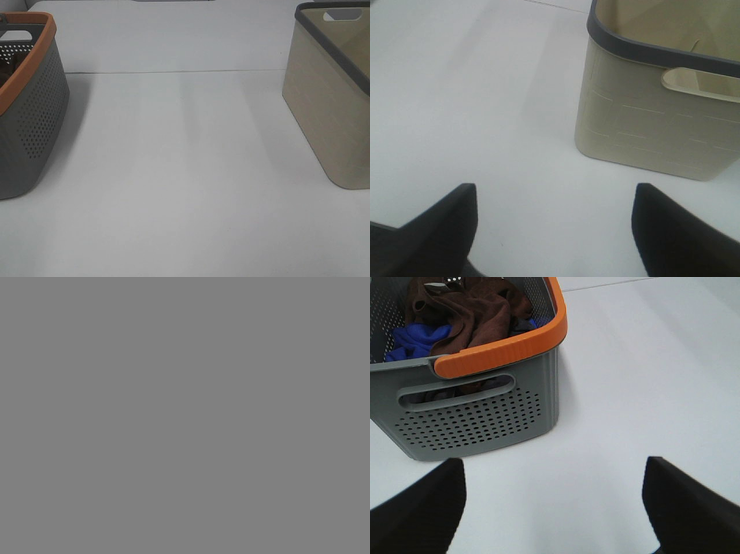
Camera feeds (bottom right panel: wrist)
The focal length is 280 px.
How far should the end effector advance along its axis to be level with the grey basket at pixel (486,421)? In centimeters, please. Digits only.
22.2
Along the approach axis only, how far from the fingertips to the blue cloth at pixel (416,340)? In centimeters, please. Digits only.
35.7
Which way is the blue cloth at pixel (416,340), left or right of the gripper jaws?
left
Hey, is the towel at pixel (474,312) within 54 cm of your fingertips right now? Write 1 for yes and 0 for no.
1
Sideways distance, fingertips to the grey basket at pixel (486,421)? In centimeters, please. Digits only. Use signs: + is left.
8.1
